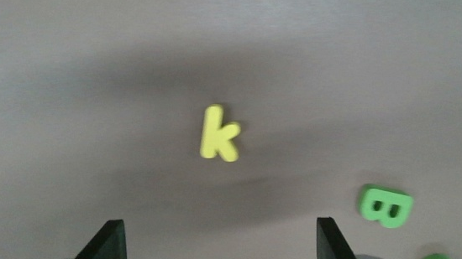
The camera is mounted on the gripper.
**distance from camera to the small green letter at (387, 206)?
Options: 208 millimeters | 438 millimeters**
208 millimeters

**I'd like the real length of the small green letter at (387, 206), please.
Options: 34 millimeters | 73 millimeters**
34 millimeters

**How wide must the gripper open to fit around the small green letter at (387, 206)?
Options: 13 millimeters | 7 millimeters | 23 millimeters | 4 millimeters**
23 millimeters

